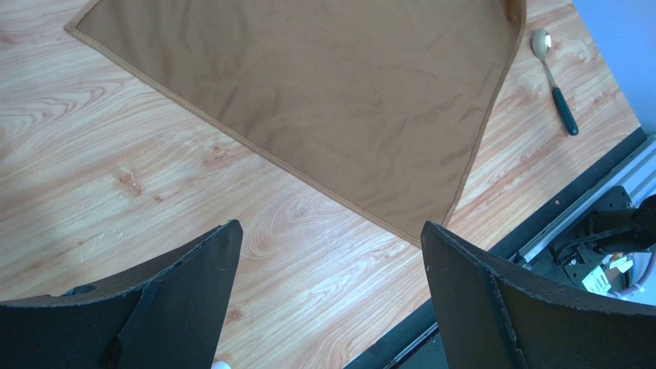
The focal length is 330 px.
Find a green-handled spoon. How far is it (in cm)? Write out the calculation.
Pixel: (554, 80)
Endpoints: (537, 30), (568, 133)
Size in the image = √((568 − 537)² + (133 − 30)²) = 108 px
True size ≈ 17.9 cm
Depth = focal length × true size ÷ size in the image = 330 × 17.9 ÷ 108 = 54.7 cm
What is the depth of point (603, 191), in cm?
54.0
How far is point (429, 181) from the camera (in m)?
0.442
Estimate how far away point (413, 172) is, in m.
0.437
